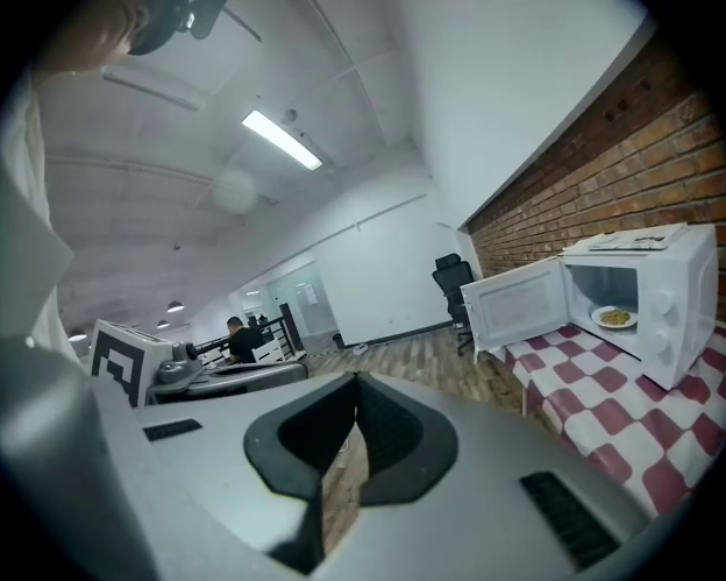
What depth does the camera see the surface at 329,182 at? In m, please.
Estimated at 2.95 meters.
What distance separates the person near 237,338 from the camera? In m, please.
Roughly 1.83 meters from the viewpoint.
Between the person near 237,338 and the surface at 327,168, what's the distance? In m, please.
Looks like 2.96 meters.
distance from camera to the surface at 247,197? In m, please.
Looks like 2.79 meters.
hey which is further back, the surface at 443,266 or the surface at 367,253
The surface at 367,253 is further away.
